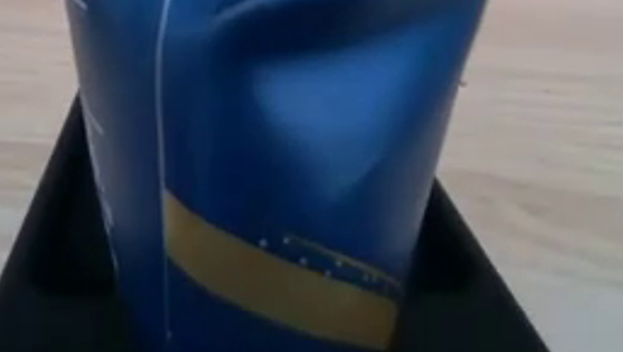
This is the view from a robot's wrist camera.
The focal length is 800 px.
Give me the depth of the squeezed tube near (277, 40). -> approximately 2.2 inches
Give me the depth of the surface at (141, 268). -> approximately 2.7 inches
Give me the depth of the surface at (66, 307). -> approximately 3.0 inches
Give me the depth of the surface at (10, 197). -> approximately 9.7 inches
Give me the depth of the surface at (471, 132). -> approximately 11.3 inches
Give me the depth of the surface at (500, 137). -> approximately 11.3 inches
